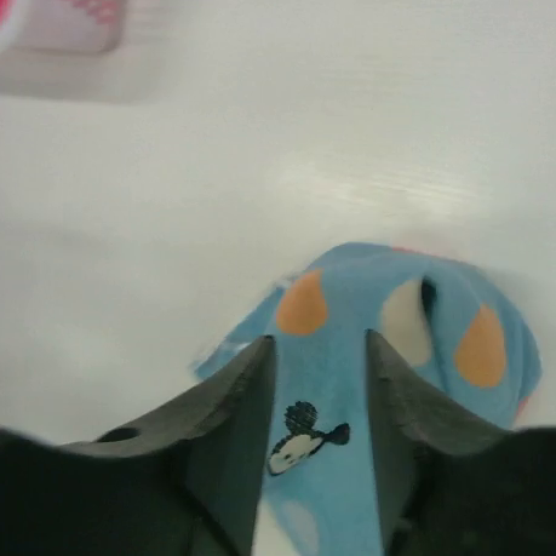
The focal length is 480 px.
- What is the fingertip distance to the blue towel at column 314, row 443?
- 19.1 centimeters
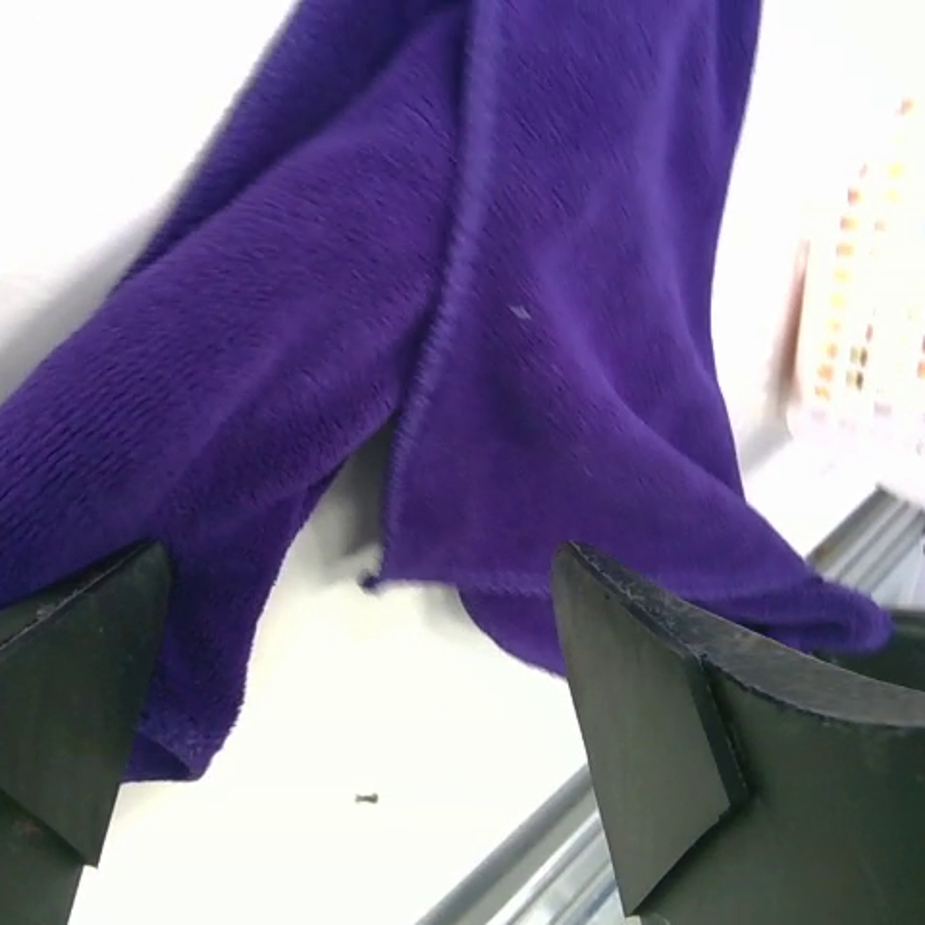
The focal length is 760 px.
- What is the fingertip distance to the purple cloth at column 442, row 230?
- 6.7 centimeters
